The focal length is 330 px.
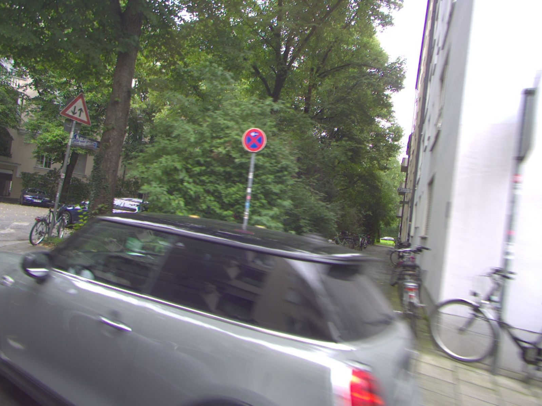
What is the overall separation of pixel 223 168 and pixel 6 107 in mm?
25558

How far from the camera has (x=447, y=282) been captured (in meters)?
4.42

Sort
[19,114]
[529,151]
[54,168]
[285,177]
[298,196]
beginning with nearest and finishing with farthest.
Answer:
[529,151]
[285,177]
[298,196]
[19,114]
[54,168]

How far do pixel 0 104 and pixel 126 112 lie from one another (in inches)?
811

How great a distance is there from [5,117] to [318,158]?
23563 mm

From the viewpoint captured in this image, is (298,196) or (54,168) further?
(54,168)

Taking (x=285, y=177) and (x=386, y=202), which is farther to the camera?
(x=386, y=202)

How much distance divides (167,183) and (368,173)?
3997cm

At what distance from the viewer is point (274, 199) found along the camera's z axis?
23.1 feet

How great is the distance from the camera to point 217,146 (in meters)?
6.55

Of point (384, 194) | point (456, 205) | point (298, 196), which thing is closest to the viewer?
point (456, 205)

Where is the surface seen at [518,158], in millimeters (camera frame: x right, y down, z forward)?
(2833, -490, 4013)

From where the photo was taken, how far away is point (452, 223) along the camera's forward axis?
444 centimetres

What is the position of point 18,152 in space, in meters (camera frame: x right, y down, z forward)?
(-24.62, -4.78, 31.39)

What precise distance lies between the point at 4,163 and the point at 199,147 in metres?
34.1

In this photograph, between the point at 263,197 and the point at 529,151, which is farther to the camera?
the point at 263,197

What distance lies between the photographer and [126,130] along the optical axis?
30.7 ft

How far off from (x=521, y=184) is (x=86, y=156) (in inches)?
1518

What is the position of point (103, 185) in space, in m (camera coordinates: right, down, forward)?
(-4.53, -0.46, 8.79)

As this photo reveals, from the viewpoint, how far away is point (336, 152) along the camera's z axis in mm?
12489

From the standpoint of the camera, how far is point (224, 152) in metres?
6.25

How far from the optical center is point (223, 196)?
6393 mm

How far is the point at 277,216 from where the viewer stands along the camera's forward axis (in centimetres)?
672
